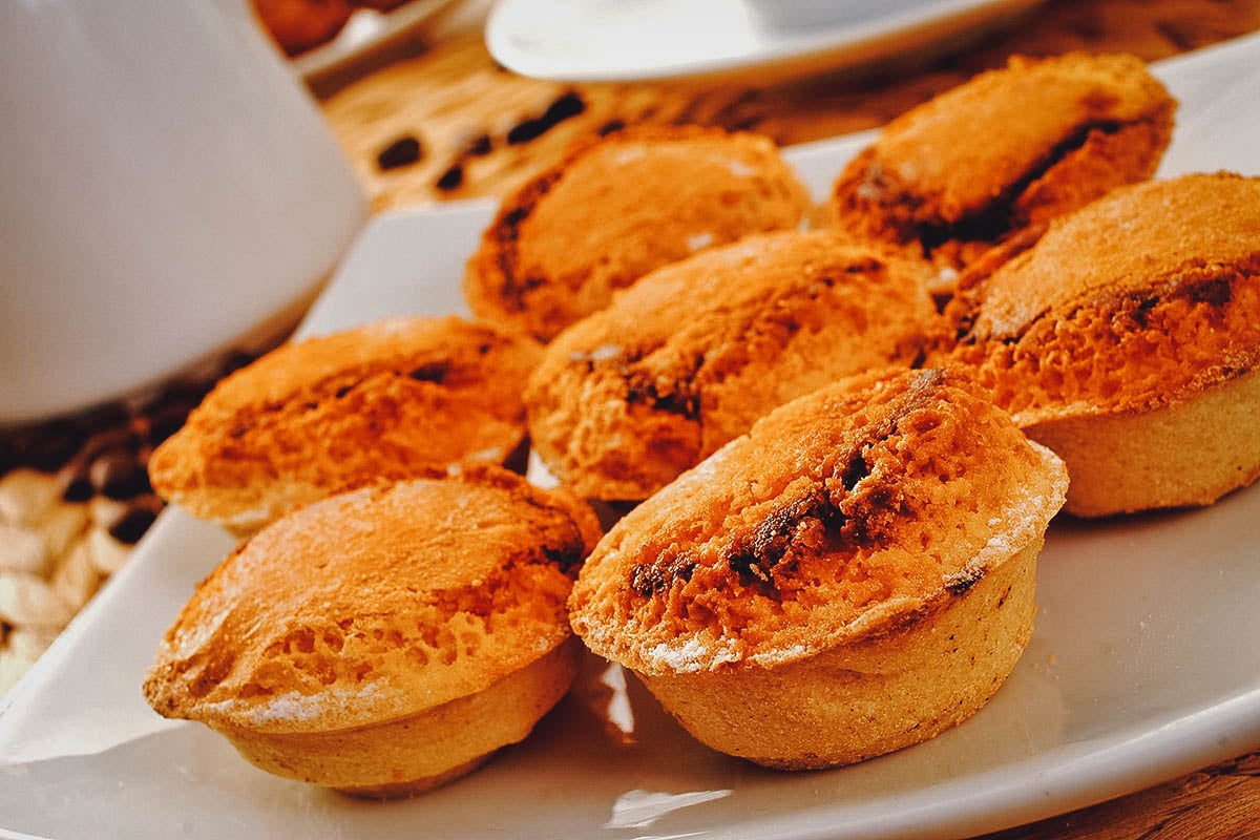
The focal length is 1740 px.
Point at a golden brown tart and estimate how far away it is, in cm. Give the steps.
Location: (831, 573)
Edge pixels: (623, 664), (1061, 467)
Apparent span = √((1061 - 623)² + (664 - 467)²) = 480 px
True span ≈ 6.8 cm
Depth = focal length · true span / apparent span = 1740 · 6.8 / 480 = 24.6 cm
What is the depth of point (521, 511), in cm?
28.4
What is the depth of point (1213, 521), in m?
0.263
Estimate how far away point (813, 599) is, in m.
0.241
